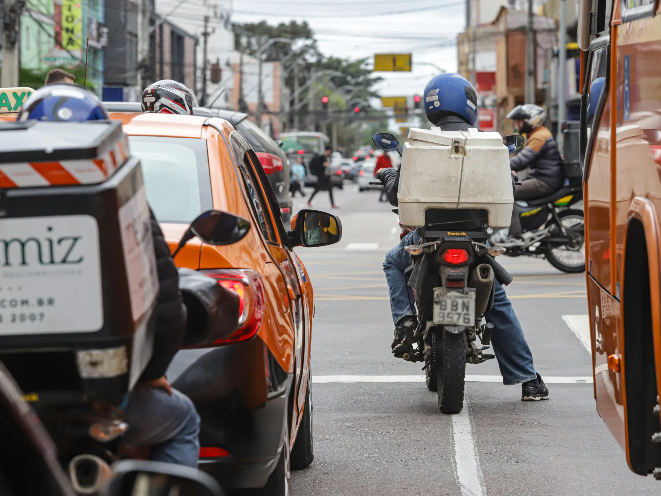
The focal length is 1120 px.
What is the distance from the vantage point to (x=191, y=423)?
111 inches

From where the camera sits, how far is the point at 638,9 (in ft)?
12.8

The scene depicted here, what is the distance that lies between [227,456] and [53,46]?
46.1 metres

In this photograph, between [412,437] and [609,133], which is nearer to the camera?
[609,133]

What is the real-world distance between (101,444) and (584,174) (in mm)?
3344

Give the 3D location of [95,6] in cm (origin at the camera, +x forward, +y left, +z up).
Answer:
(5323, 1116, 1147)

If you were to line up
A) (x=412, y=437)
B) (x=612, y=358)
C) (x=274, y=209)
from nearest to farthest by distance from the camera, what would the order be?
1. (x=612, y=358)
2. (x=274, y=209)
3. (x=412, y=437)

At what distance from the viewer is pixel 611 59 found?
446 cm

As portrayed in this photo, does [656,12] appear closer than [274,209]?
Yes

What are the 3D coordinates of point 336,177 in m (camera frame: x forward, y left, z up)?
(54.97, -0.28, 3.49)

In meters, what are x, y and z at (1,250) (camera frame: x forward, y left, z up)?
(2.27, 0.67, 0.00)

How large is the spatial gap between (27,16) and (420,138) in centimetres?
4250

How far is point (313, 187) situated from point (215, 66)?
12484mm

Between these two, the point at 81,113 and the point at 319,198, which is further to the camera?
the point at 319,198

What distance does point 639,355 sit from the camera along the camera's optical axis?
4.12 m

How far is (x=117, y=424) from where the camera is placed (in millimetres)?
2441

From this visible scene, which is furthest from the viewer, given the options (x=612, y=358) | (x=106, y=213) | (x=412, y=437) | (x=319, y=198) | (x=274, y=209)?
(x=319, y=198)

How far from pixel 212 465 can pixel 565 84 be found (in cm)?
3687

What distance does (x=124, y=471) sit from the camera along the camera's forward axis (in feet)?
7.33

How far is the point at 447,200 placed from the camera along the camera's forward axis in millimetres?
6203

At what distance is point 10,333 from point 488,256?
4.38 meters

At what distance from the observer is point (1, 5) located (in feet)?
71.5

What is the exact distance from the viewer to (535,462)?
5547mm
